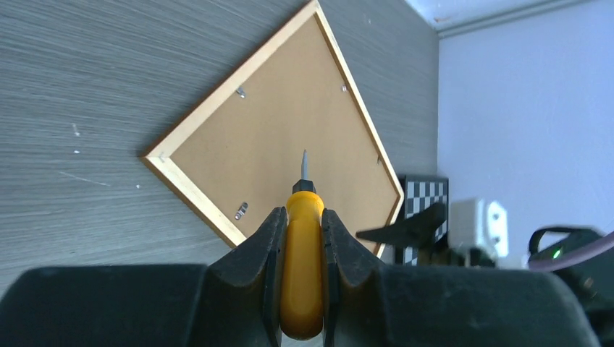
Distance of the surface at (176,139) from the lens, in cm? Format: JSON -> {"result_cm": 29.6}
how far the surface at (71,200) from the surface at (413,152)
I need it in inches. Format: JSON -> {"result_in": 27.0}
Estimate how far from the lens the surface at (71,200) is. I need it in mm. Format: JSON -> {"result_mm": 248}
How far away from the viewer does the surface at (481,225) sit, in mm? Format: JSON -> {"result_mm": 235}
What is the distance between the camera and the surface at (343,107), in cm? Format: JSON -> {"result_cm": 52.2}
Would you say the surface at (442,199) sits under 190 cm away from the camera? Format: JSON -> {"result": true}
